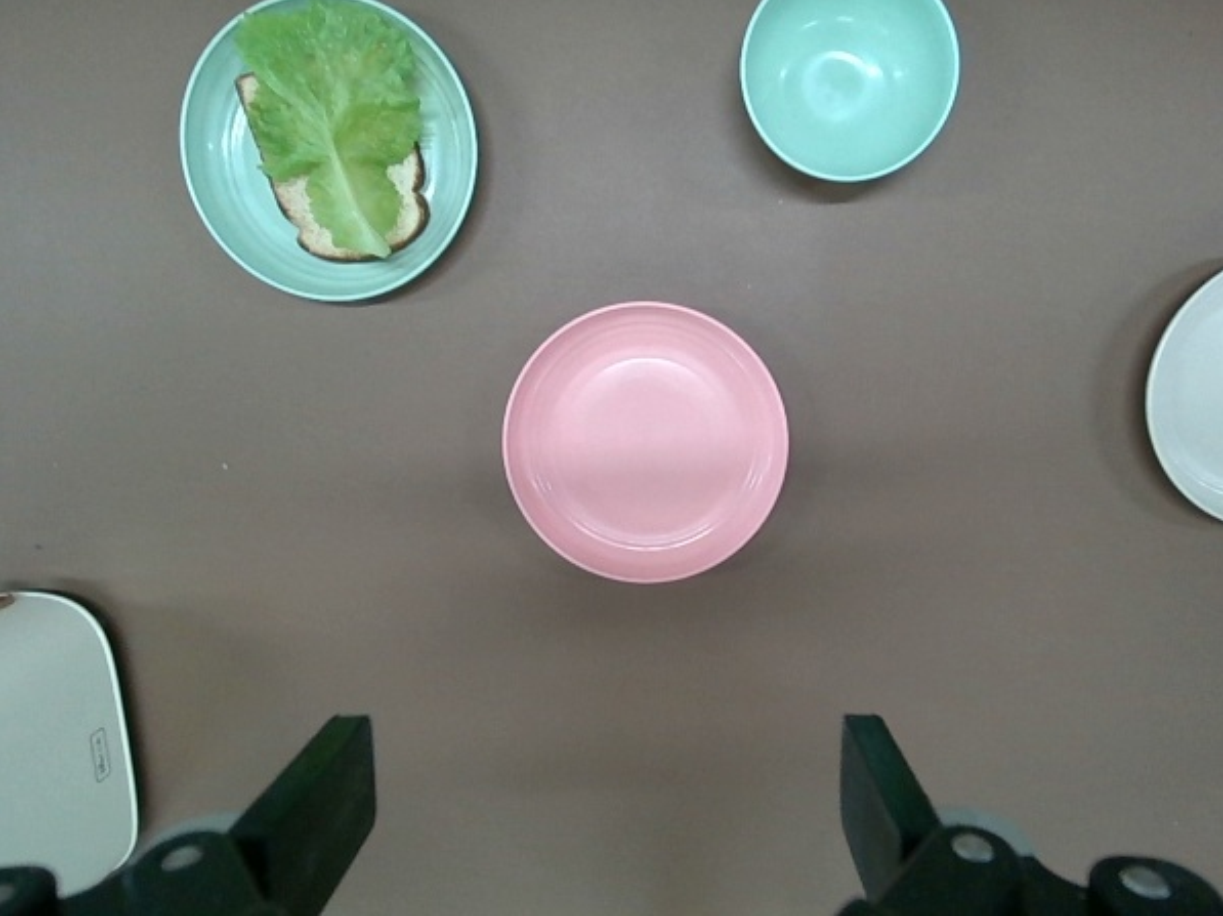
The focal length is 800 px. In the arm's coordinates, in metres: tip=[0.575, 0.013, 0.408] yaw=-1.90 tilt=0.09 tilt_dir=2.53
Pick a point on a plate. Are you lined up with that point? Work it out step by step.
Plate: pixel (646, 439)
Where the gripper would land: (660, 417)
Gap right in the image ≈ -0.011 m
Gap up in the image ≈ -0.015 m
Image right, in the arm's axes = (cos(yaw), sin(yaw)) = (cos(-1.90), sin(-1.90)) = (-0.323, -0.946)
Image up, in the arm's axes = (-sin(yaw), cos(yaw)) = (0.946, -0.323)
Move = gap right × image right + gap up × image up = -0.011 × (-0.323, -0.946) + (-0.015) × (0.946, -0.323) = (-0.011, 0.015) m
Goal = tip + move = (0.575, 0.013) + (-0.011, 0.015) = (0.564, 0.028) m
Distance to move = √((-0.011)² + 0.015²) = 0.019 m
Lined up (within 0.02 m)? 0.019 < 0.02, so yes
